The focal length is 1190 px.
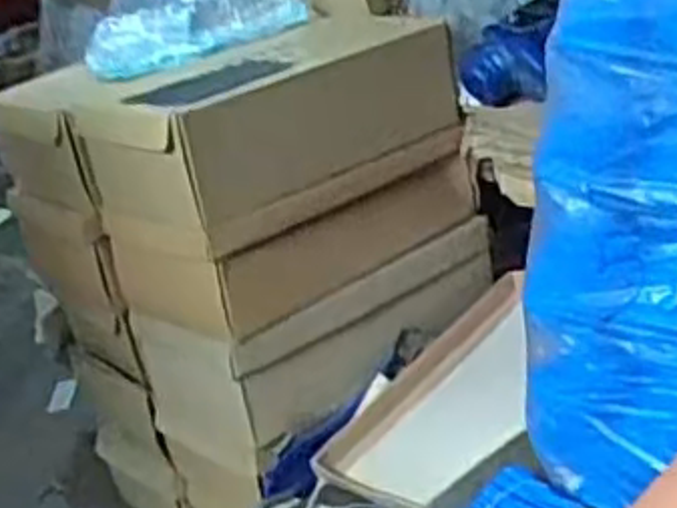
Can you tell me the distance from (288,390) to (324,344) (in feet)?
0.173

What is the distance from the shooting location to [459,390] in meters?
1.140

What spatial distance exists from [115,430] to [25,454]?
0.945ft

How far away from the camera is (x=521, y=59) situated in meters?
1.056

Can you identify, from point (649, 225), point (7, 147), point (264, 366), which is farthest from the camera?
point (7, 147)

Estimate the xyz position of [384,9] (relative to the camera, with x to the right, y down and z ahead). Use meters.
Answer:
(0.047, -0.248, 1.198)

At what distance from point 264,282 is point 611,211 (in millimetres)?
347

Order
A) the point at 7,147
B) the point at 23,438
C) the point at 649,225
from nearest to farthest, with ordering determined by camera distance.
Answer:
the point at 649,225, the point at 7,147, the point at 23,438

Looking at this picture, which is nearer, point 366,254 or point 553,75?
point 553,75

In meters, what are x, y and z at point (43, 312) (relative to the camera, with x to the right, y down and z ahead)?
(-0.342, 0.068, 1.392)

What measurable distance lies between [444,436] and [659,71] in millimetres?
520

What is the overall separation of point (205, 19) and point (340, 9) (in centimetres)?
14.6

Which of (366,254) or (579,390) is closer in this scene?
(579,390)

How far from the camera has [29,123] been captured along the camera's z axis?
43.83 inches

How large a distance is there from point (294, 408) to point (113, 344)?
0.755ft

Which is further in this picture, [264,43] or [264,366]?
[264,43]

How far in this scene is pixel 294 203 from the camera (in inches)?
40.83

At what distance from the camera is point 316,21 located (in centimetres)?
122.4

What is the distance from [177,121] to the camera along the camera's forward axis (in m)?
0.944

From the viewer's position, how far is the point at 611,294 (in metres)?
0.788

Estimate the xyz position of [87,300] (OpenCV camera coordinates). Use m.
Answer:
(-0.255, 0.047, 1.218)

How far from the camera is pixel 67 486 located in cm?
142.3

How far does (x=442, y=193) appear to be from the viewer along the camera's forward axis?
45.34 inches
